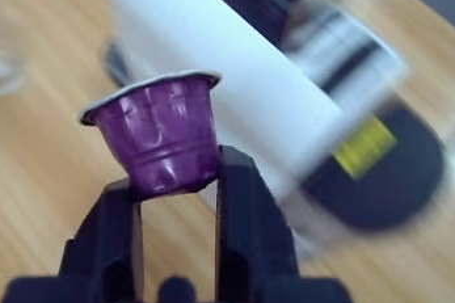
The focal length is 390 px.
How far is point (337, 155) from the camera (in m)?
0.260
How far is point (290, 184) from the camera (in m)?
0.263
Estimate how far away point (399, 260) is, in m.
0.411
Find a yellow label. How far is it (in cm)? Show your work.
Location: (363, 150)
Edge pixels: (353, 135), (377, 161)
Apparent size = √((377 − 353)² + (161 − 135)²) = 35 px
Real size ≈ 2.3 cm
Depth = focal length × real size ÷ apparent size = 390 × 2.3 ÷ 35 = 25.6 cm
